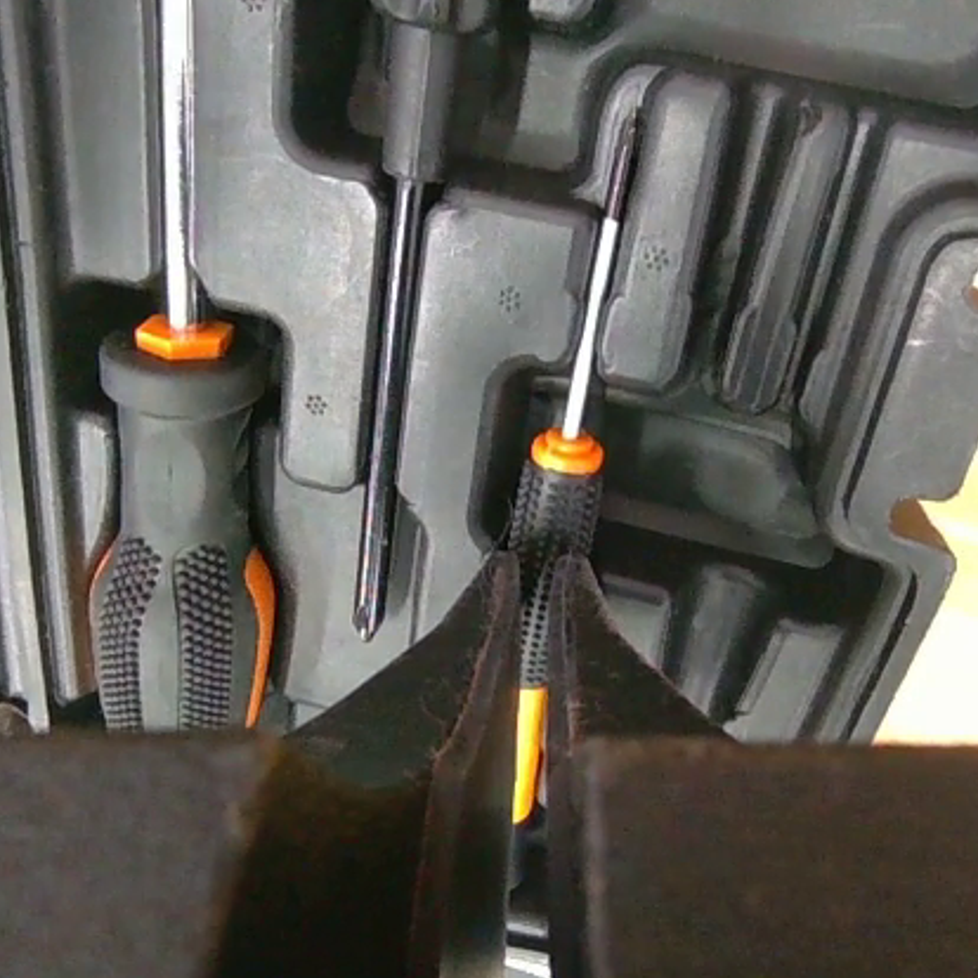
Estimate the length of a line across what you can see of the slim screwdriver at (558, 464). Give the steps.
Real size ~ 1.1 cm
Opposite edges: (530, 459), (600, 473)
Apparent size = sqrt((600 - 530)**2 + (473 - 459)**2) = 71 px
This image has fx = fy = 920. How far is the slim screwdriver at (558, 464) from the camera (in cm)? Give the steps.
Distance from the camera = focal length * real size / apparent size = 920 * 1.1 / 71 = 14.3 cm
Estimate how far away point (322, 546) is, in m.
0.16
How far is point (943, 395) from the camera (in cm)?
11.8
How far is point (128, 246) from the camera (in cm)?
13.4
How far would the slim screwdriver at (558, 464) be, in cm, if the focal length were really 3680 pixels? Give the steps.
Distance from the camera = focal length * real size / apparent size = 3680 * 1.1 / 71 = 57.0 cm
